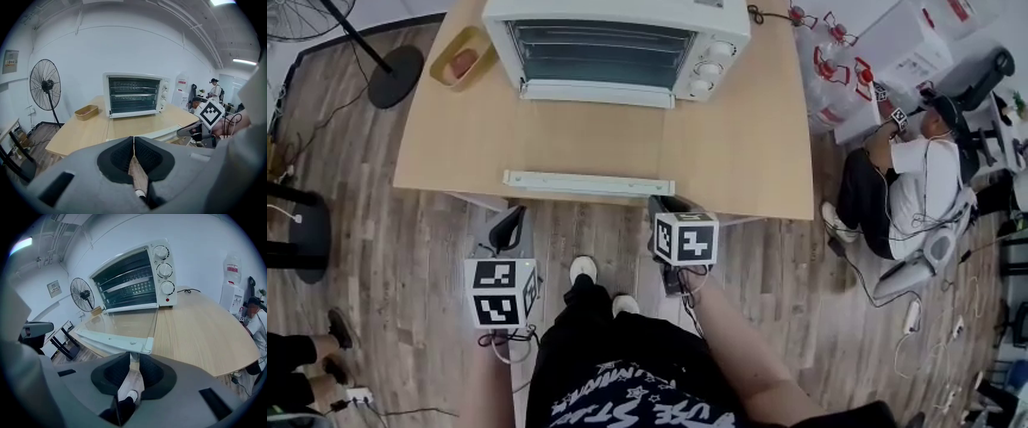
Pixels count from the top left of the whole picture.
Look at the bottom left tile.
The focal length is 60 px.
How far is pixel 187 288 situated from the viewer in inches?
19.89

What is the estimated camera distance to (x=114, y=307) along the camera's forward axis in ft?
1.242

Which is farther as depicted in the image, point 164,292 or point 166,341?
point 164,292

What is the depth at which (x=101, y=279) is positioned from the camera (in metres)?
0.296

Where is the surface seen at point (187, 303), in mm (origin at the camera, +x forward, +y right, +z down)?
(262, 277, -97)

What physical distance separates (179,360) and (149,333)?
4.09 inches

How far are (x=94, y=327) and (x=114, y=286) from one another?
0.787 feet

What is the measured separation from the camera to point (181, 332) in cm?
14.7

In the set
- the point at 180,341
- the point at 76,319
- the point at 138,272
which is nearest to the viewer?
the point at 180,341

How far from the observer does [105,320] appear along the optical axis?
332mm

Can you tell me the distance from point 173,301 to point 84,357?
1.700 metres

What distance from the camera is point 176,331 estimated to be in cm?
15.3

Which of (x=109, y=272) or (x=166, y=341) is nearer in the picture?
(x=166, y=341)

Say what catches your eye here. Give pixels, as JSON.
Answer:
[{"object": "door handle", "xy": [133, 356]}]

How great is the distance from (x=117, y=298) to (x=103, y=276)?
0.146m

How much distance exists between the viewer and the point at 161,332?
0.168m

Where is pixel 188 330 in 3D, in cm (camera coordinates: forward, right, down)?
(14.2, 15.0, 2.5)

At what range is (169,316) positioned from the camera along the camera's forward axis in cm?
21.4
